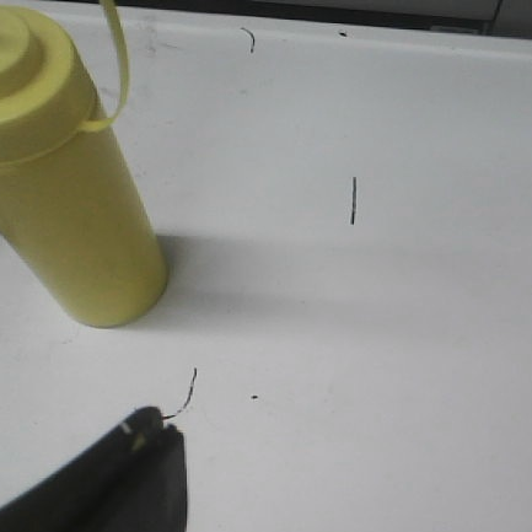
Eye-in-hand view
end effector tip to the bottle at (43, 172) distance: 7.0 inches
